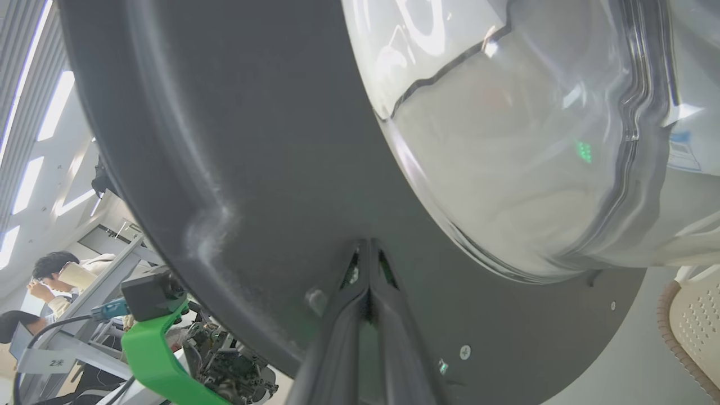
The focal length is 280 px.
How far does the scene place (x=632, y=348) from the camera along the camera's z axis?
0.40 m

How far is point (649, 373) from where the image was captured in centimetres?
36.5

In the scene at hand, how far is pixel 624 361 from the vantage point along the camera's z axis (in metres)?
0.40

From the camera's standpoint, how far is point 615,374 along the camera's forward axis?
393 millimetres

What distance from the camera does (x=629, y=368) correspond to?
0.39 m
